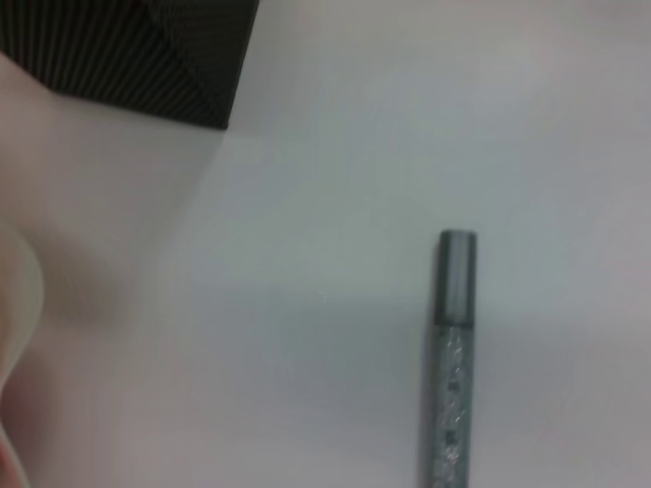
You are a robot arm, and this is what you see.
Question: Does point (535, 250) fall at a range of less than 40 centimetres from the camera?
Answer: Yes.

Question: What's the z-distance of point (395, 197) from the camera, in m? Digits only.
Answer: 0.230

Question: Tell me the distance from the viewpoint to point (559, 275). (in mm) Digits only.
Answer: 222

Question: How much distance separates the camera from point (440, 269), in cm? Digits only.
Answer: 21.6

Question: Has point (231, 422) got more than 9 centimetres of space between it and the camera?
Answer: Yes.

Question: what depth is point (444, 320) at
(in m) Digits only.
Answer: 0.209

